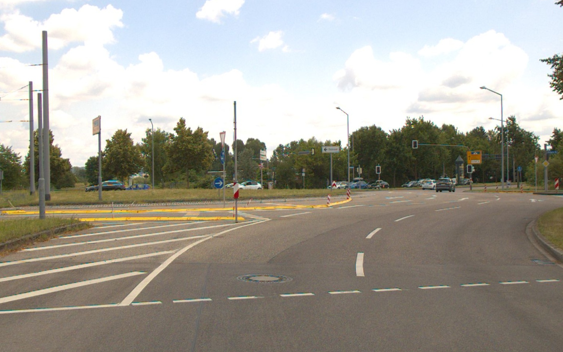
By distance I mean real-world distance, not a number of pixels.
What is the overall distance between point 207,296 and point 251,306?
0.72m

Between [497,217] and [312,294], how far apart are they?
16714 mm

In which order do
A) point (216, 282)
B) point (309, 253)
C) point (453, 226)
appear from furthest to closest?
point (453, 226)
point (309, 253)
point (216, 282)

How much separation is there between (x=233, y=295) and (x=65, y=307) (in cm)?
204

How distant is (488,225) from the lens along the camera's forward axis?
1924 centimetres

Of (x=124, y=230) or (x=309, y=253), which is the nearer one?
(x=309, y=253)

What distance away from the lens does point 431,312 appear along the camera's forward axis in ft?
24.3

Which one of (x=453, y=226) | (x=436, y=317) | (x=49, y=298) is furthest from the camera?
(x=453, y=226)

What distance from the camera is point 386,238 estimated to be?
15793mm

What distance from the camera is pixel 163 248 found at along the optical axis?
1326cm

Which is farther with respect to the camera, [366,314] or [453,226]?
[453,226]

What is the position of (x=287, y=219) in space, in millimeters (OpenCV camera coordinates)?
(215, 1415, 21529)

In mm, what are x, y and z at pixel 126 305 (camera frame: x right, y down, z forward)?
(-1822, 1449, 7419)

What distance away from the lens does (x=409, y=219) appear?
22.2m

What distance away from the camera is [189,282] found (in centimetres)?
901

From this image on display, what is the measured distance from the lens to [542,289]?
29.6ft

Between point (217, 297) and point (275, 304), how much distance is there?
79 cm

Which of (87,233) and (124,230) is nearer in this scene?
(87,233)

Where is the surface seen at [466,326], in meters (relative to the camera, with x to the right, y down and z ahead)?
(1.94, 1.51, 6.69)

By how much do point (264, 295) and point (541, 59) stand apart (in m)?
15.5

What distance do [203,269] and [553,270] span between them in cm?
597

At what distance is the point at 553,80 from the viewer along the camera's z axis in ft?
70.9

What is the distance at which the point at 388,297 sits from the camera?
8.23 metres
